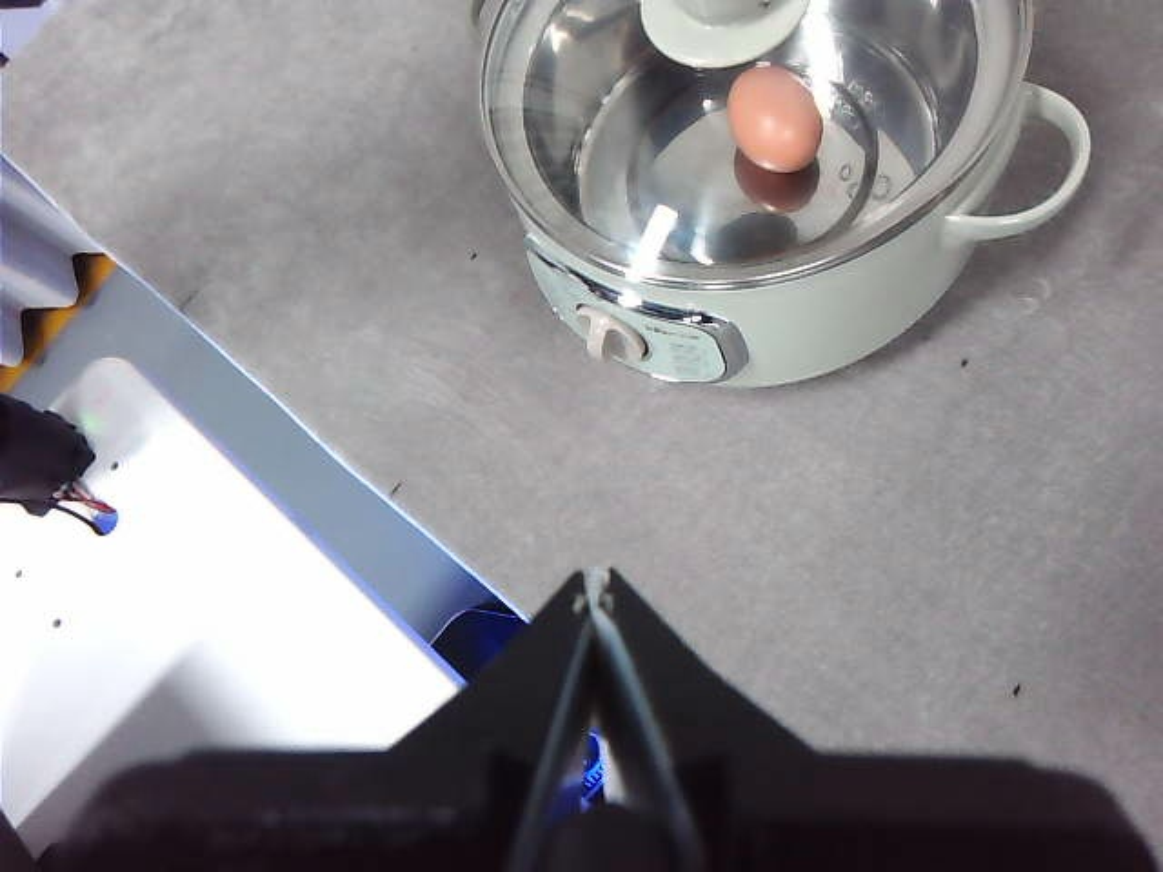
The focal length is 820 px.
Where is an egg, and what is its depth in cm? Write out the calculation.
Location: (776, 126)
Opposite edges: (734, 140), (812, 101)
Apparent size = √((812 - 734)² + (140 - 101)²) = 87 px
Real size ≈ 4.3 cm
Depth = focal length · real size / apparent size = 820 · 4.3 / 87 = 40.5 cm
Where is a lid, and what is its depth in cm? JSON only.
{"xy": [611, 144], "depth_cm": 48.0}
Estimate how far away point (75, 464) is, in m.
0.57
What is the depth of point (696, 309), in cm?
35.4
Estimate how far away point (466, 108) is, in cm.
57.1
